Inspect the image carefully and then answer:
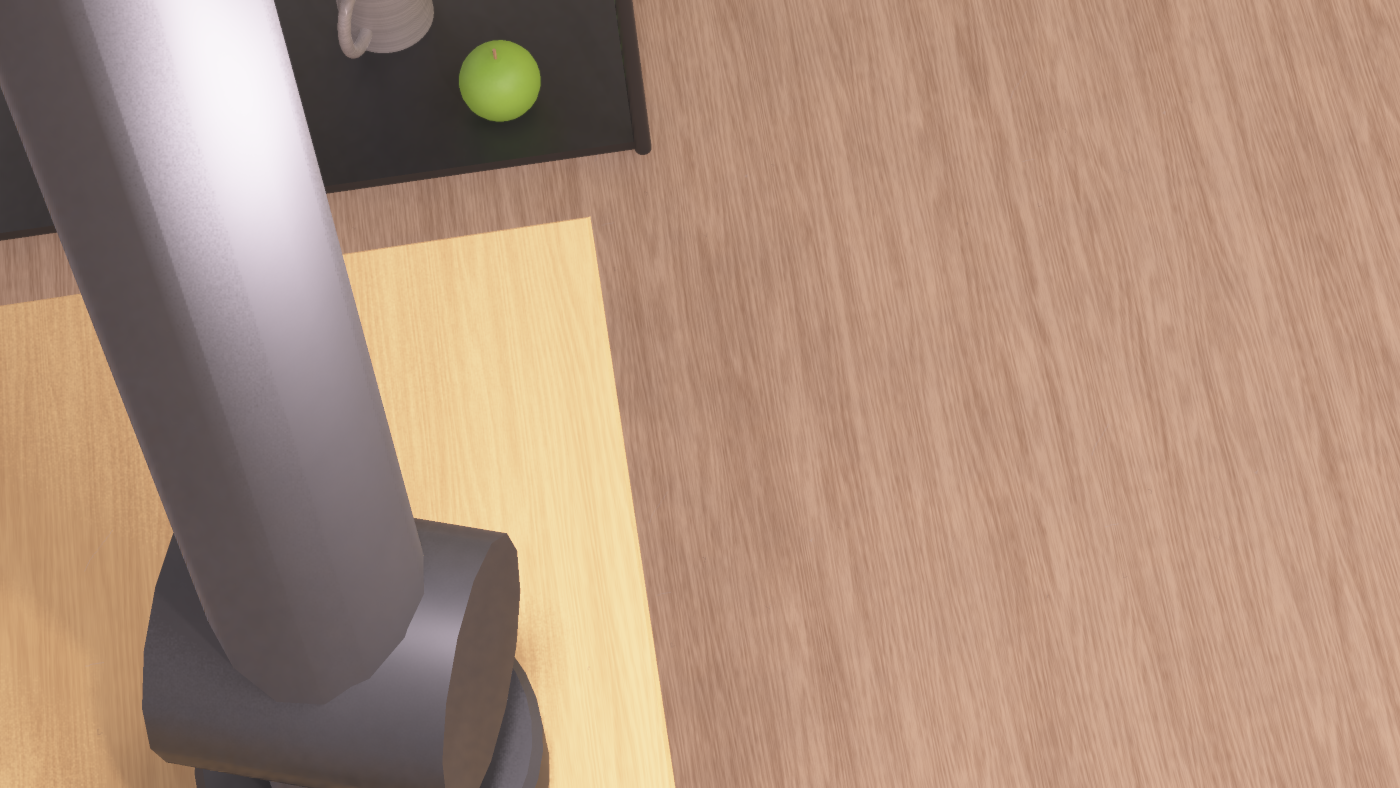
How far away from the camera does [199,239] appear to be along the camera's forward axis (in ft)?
3.558

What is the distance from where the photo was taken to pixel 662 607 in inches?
98.80

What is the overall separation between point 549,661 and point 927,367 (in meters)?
1.109

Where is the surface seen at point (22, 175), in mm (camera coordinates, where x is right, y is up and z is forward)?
(-510, 164, 2727)

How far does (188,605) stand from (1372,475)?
53.13 inches

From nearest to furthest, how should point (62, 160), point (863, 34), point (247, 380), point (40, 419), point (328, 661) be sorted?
point (62, 160)
point (247, 380)
point (328, 661)
point (40, 419)
point (863, 34)

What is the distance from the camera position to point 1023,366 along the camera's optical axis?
2.593m

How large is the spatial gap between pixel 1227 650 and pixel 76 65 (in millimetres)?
1573

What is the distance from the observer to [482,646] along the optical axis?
4.519 ft

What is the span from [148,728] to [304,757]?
0.202 feet

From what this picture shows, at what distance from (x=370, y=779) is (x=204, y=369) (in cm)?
26.7

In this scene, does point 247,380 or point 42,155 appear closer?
point 42,155

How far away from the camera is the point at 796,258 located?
265.4cm

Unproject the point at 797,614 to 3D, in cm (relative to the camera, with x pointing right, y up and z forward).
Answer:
(6.7, -15.2, 250.0)

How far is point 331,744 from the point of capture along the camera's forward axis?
1.349 m

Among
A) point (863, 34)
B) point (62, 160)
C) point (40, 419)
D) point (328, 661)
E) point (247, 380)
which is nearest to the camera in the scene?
point (62, 160)

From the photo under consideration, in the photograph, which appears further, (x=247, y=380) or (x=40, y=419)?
(x=40, y=419)

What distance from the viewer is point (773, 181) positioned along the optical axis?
269.2cm

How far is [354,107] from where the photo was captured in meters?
2.740

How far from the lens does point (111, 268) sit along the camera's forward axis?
1100 mm

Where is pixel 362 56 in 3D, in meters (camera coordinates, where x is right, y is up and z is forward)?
(-0.257, 0.257, 2.765)

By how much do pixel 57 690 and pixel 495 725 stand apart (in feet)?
0.716

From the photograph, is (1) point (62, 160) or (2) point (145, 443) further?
(2) point (145, 443)
